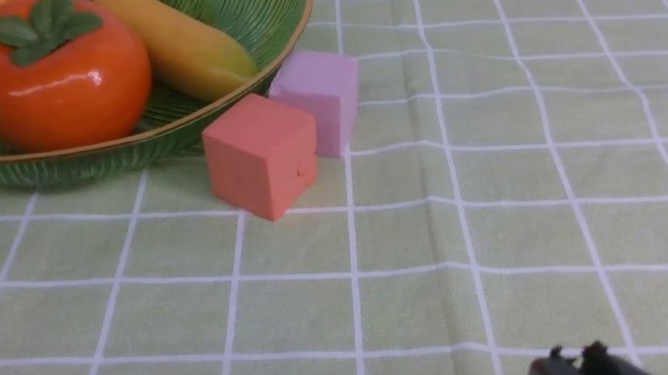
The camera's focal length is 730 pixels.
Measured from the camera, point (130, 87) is 0.32 meters away.
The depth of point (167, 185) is 0.33 meters.
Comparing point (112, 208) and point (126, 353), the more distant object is point (112, 208).
